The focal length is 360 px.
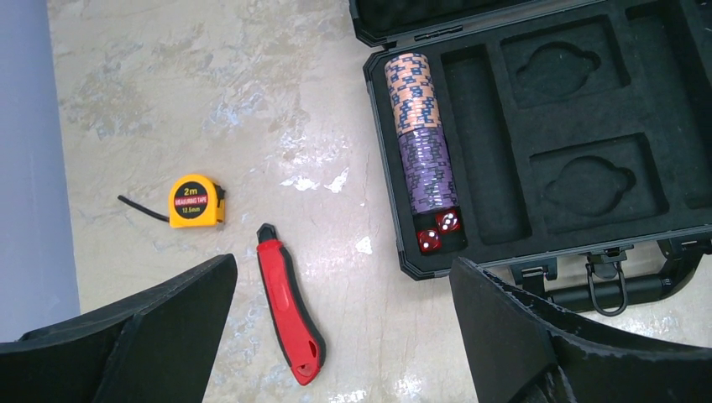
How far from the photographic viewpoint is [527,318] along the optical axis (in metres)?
0.083

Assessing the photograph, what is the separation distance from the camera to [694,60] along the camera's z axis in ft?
0.969

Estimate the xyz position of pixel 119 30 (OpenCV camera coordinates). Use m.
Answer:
(-0.301, -0.216, 0.448)

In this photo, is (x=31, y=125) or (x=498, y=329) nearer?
(x=498, y=329)

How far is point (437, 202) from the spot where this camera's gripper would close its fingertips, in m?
0.161

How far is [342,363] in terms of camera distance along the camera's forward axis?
0.358 m

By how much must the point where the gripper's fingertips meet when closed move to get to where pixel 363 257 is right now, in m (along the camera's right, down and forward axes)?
(0.010, 0.030, 0.219)

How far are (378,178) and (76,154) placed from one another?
37.1 centimetres

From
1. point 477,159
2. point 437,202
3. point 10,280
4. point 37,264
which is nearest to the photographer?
point 437,202

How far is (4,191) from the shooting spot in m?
0.390

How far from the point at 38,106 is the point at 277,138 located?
0.320 m

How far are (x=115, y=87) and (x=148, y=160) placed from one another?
0.353 feet

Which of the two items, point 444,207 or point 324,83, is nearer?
point 444,207

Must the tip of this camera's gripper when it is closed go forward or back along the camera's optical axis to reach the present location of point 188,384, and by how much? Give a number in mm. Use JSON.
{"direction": "back", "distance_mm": 41}

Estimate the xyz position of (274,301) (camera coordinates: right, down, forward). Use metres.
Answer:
(-0.085, 0.097, 0.356)

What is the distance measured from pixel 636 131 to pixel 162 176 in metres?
0.469

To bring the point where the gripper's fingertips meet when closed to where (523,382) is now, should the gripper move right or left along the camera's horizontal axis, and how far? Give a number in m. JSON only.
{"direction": "right", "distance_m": 0.045}

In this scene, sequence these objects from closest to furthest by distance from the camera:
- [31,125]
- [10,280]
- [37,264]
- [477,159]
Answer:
[477,159] < [10,280] < [37,264] < [31,125]

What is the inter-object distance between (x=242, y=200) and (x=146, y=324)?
0.321 metres

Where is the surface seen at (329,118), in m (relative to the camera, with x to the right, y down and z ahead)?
(-0.033, -0.091, 0.390)

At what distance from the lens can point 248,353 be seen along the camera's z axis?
375 mm

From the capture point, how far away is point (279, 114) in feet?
1.311

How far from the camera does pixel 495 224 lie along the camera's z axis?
0.314 meters

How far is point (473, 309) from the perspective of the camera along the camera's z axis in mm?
119

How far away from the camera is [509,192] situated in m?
0.314
